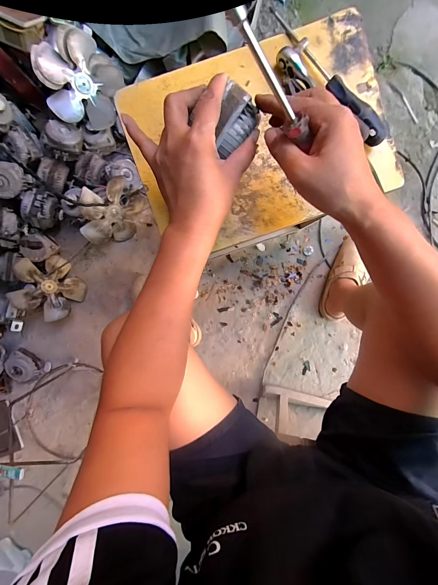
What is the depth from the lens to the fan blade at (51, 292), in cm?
75.9
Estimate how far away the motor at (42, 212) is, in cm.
71.8
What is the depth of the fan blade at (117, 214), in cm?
72.6
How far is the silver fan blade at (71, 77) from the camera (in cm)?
65.6
